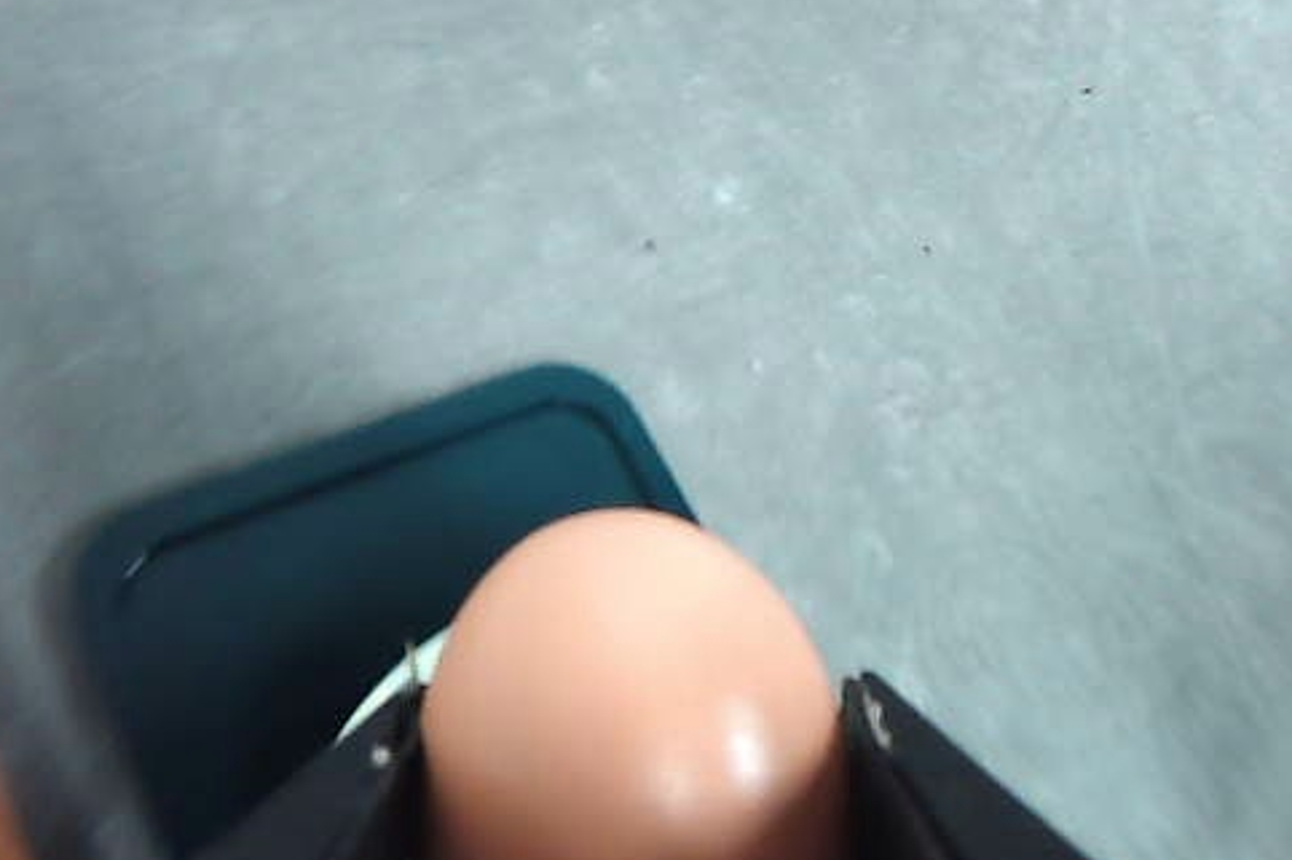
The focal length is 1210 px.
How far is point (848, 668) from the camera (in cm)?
36.5
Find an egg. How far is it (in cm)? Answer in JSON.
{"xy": [641, 842], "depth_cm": 9.9}
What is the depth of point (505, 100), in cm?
43.1
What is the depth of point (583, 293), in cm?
40.2
